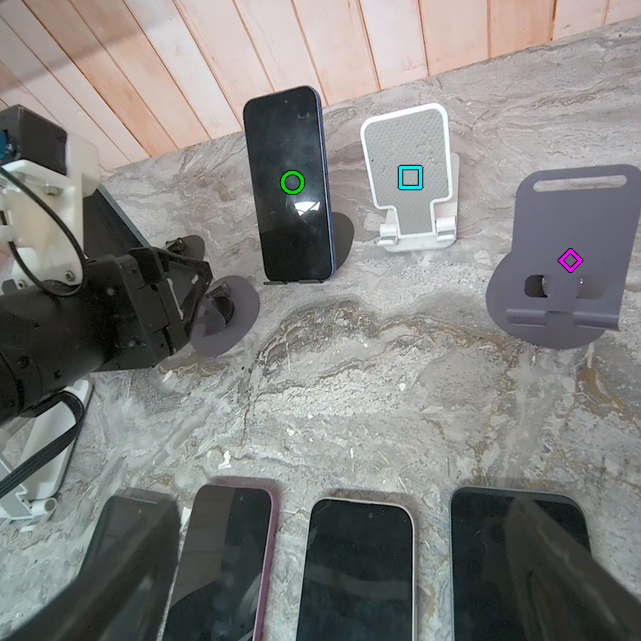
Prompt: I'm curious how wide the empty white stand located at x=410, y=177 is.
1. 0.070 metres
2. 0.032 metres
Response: 1

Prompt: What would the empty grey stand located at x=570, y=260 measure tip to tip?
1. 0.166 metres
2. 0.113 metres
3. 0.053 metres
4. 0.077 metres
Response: 2

